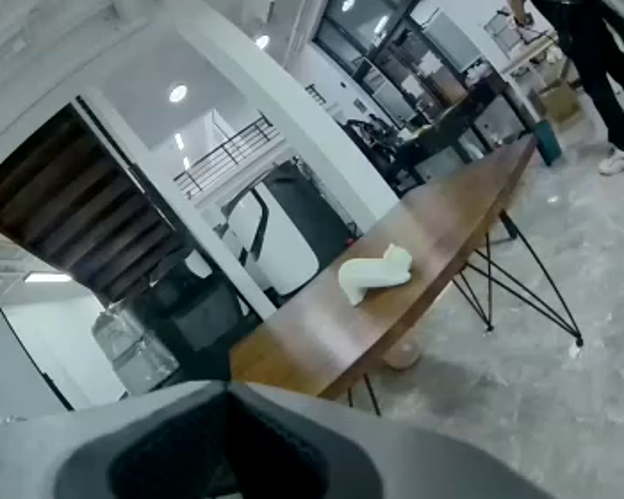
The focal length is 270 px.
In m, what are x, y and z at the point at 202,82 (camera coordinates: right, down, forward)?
(-2.439, -4.127, 5.532)

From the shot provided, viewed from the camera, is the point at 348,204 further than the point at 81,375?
No

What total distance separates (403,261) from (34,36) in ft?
7.424

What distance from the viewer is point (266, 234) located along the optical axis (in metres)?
1.907

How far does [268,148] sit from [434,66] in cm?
466.4

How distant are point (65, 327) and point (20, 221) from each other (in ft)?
7.616

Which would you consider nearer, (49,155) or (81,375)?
(49,155)

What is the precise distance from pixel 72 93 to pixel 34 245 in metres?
1.535

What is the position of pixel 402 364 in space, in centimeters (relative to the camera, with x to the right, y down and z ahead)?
(49.7, 59.8, 141.2)

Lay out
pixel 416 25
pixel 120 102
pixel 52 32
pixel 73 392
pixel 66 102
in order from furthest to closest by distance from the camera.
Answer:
pixel 416 25
pixel 120 102
pixel 73 392
pixel 66 102
pixel 52 32

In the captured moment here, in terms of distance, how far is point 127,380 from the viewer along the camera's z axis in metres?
1.872

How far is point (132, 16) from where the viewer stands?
1204 millimetres

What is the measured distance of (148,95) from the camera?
4.721 metres

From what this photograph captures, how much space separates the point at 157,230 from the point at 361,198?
225.0 centimetres

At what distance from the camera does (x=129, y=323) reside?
1.931 metres

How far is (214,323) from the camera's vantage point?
1136 mm

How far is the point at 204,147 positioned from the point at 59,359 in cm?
612.6

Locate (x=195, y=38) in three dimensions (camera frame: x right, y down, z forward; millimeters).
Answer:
(-728, -1530, 1493)

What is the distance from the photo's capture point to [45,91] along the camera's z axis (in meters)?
1.014

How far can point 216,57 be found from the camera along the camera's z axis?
5.054 feet

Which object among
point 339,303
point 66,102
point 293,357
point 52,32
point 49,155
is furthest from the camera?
point 49,155

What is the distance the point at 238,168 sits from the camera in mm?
6766
